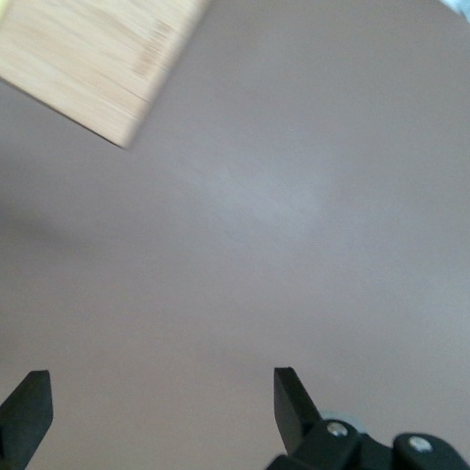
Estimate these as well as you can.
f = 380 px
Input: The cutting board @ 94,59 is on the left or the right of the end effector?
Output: left
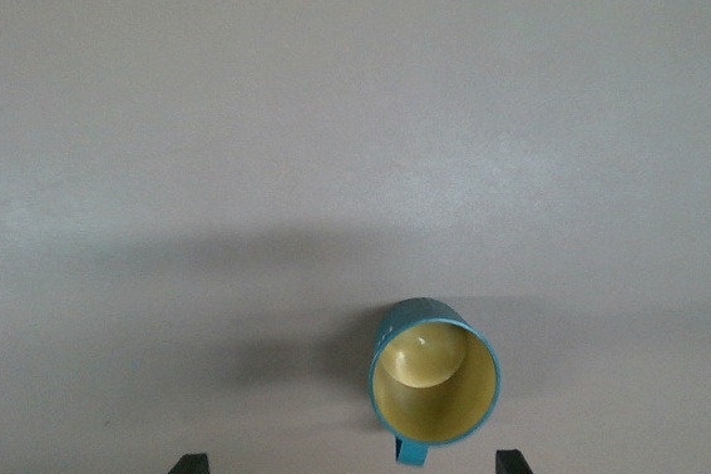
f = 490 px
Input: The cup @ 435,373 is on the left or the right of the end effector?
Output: right
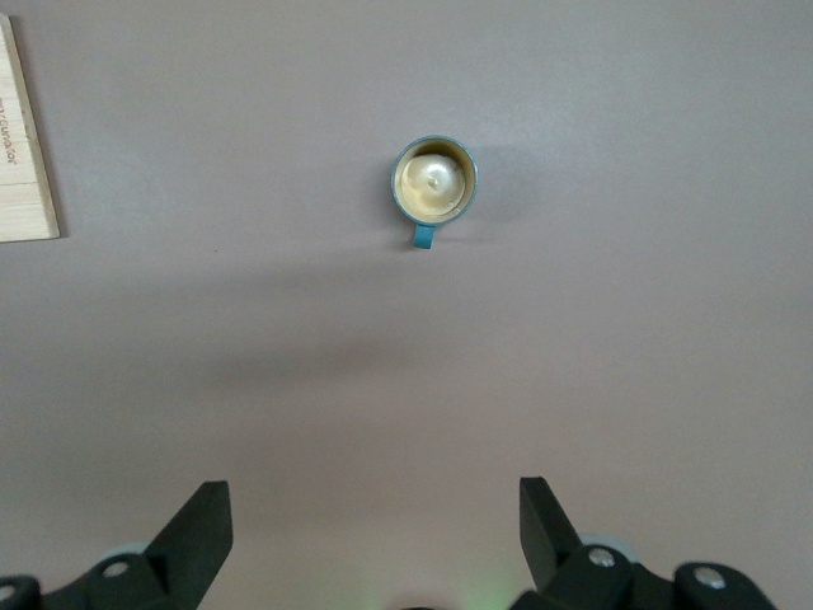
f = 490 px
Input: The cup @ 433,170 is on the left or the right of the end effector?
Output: right
